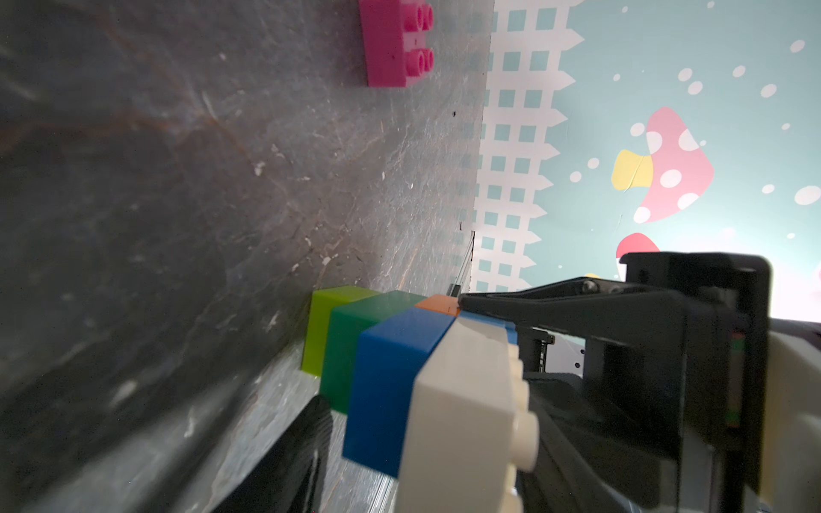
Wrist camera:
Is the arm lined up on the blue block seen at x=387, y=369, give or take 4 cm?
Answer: Yes
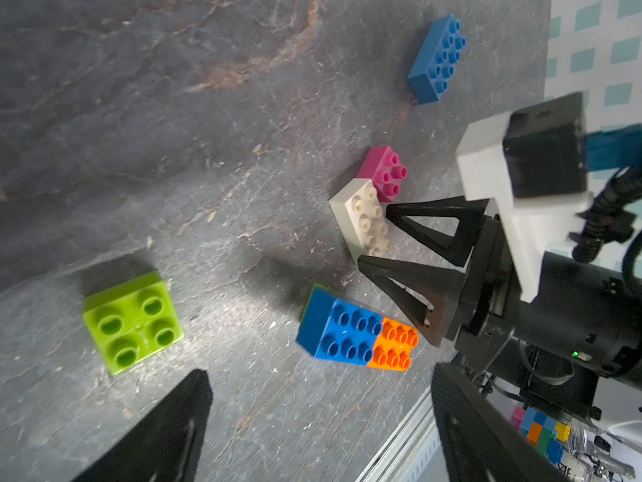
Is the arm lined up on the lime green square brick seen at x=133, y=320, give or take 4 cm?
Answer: No
